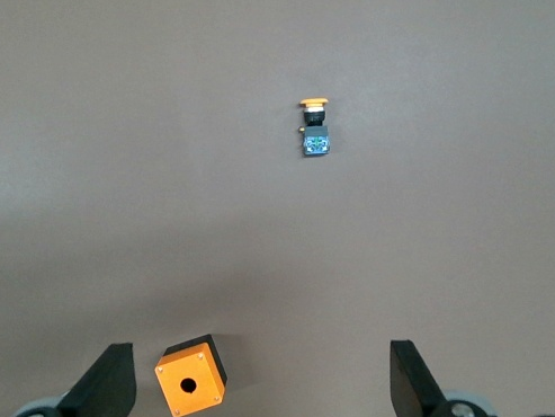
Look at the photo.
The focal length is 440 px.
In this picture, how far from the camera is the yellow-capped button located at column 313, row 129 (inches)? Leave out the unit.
23.4
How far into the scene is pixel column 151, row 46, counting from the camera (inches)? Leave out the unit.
24.1
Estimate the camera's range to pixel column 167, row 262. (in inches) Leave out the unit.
25.6
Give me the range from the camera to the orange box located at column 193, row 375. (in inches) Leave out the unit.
23.9
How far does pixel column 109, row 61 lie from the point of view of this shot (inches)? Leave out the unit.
24.2
